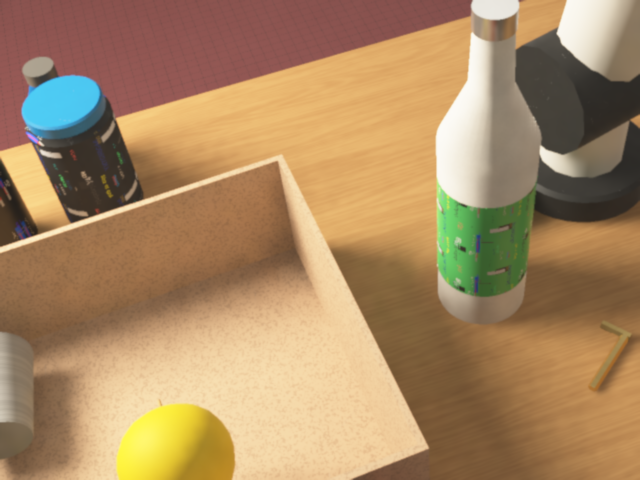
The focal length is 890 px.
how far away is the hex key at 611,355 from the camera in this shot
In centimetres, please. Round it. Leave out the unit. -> 73
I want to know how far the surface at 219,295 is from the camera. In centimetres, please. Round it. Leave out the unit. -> 82
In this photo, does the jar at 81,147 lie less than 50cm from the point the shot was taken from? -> No.
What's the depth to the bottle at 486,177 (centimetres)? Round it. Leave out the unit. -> 64
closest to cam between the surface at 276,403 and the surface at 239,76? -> surface at 276,403
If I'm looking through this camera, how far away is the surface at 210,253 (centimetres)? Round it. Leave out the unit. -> 81
